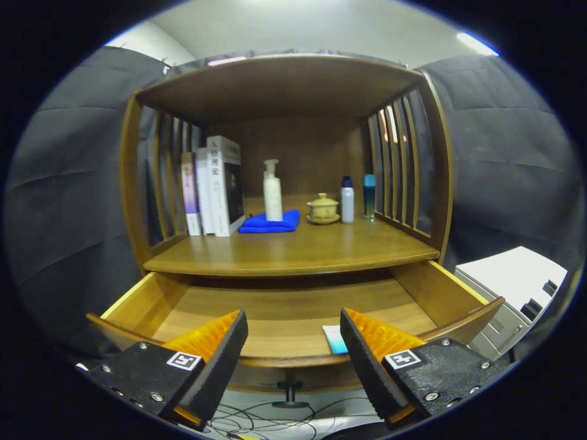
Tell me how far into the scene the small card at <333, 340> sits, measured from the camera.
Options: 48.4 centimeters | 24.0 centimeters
24.0 centimeters
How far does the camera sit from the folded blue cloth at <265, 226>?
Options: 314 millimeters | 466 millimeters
466 millimeters
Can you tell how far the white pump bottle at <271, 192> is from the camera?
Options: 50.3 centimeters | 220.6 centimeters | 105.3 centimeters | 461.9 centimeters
50.3 centimeters
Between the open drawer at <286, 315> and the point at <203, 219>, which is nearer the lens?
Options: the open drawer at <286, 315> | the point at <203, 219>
the open drawer at <286, 315>
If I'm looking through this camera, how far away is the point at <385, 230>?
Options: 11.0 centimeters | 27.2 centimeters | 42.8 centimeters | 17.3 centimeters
42.8 centimeters
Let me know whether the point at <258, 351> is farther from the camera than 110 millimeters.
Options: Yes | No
Yes
